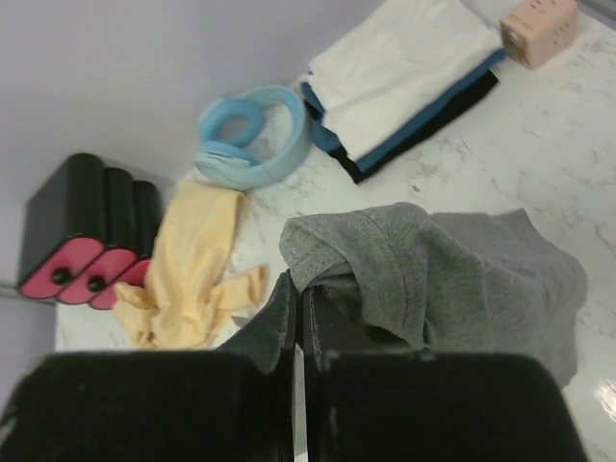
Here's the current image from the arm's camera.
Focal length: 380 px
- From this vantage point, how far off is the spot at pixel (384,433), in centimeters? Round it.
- 3 cm
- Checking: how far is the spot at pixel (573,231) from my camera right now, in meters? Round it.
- 0.38 m
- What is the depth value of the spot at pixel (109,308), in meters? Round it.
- 0.74 m
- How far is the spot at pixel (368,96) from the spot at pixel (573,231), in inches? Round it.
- 11 in
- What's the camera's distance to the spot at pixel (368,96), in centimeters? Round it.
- 50 cm
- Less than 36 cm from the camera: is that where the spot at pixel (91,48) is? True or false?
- false
